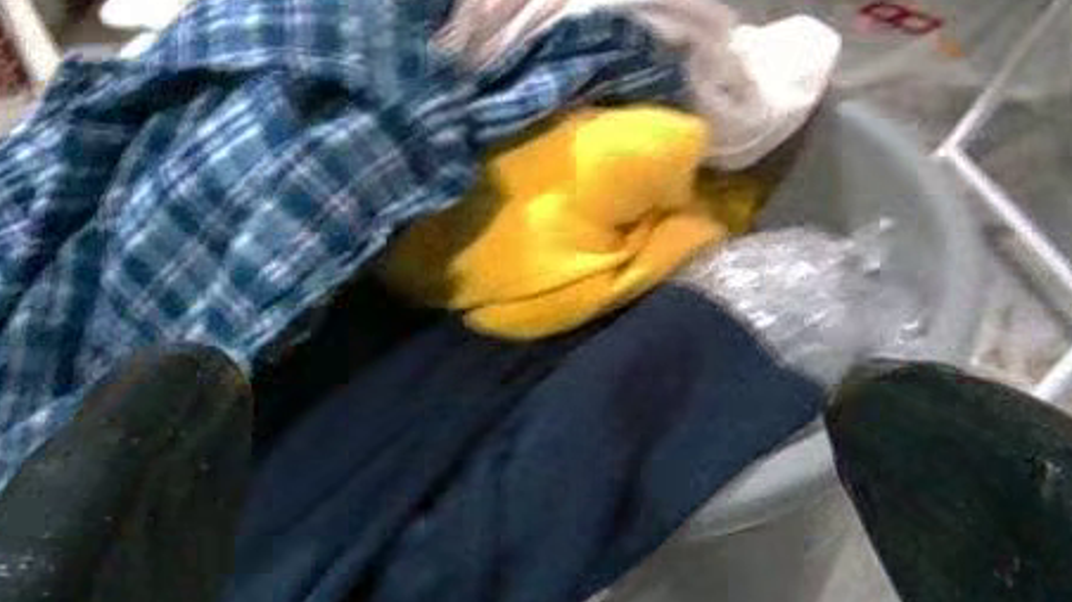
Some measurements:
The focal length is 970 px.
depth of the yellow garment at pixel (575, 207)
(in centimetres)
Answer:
33.4
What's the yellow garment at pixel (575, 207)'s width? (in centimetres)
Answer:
6.8
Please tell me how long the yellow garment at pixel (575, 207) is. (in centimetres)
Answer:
11.9
